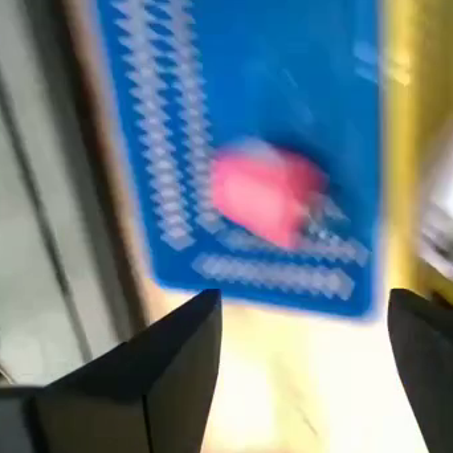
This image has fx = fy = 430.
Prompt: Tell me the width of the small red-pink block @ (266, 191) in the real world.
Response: 5.2 cm

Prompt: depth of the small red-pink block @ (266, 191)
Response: 19.2 cm

